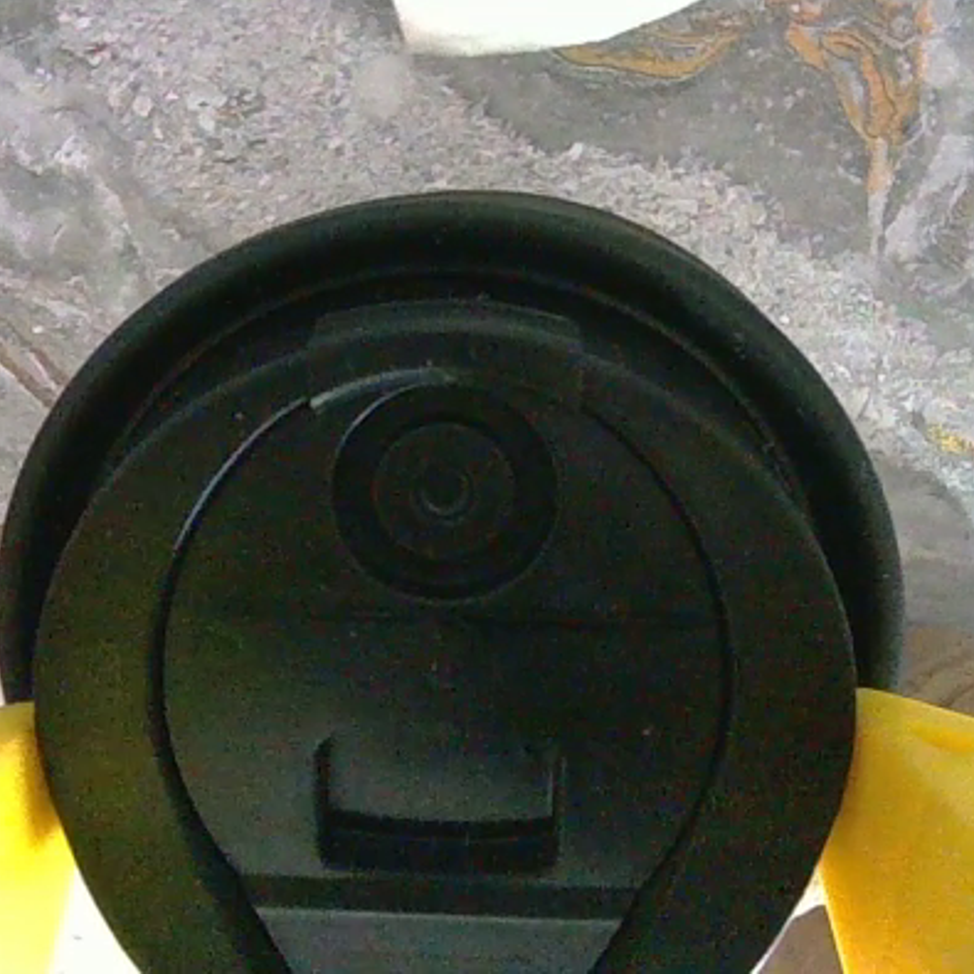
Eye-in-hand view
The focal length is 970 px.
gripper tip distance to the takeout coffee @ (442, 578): 2.3 centimeters
